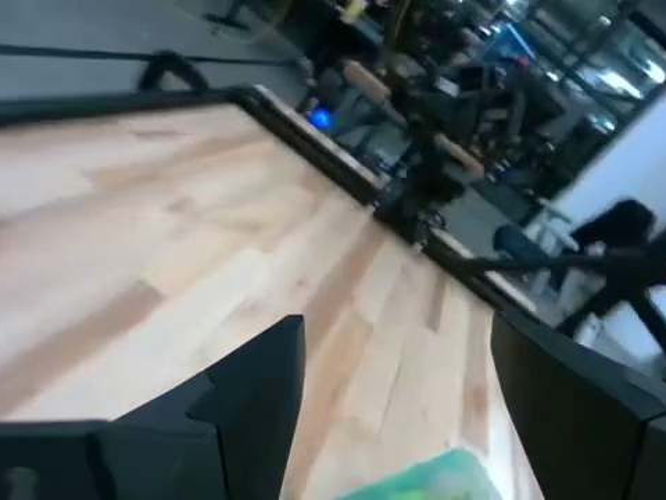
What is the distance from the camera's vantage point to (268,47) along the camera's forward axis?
386.3cm

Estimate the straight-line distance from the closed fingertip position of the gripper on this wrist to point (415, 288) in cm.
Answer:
59.3

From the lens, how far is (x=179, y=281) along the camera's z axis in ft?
1.360

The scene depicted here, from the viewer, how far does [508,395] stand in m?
0.094

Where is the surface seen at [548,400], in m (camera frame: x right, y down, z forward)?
(0.038, 0.027, 0.077)

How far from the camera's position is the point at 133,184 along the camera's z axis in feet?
1.580

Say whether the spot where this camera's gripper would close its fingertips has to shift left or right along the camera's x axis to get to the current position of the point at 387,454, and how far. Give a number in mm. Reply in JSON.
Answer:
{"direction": "right", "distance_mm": 34}

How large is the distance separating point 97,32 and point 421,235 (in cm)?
269.1

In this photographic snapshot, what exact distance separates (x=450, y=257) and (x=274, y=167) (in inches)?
13.77

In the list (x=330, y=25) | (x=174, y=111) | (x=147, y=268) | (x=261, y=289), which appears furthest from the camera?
(x=330, y=25)

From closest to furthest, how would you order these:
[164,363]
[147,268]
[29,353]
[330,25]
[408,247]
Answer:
[29,353] < [164,363] < [147,268] < [408,247] < [330,25]

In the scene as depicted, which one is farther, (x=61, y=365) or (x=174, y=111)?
(x=174, y=111)

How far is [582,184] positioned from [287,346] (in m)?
4.307

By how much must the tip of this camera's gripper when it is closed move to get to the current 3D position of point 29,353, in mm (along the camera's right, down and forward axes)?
(-209, 46, 185)

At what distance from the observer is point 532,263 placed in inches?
30.33

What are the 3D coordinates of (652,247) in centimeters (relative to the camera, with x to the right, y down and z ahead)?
(54.0, -0.3, 72.6)

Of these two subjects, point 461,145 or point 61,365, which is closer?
point 61,365

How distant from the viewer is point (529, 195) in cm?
394.9

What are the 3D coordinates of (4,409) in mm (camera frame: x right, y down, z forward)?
(-187, 91, 263)

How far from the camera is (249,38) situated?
390.0 cm

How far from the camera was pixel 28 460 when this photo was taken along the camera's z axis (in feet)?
0.120

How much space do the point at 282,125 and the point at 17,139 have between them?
463mm

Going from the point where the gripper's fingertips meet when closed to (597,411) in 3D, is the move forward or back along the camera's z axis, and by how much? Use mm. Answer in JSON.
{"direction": "back", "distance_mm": 45}

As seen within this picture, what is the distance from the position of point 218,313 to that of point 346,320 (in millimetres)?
162

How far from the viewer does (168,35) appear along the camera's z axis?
3.270 metres

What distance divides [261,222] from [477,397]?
1.158ft

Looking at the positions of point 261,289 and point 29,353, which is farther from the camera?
point 261,289
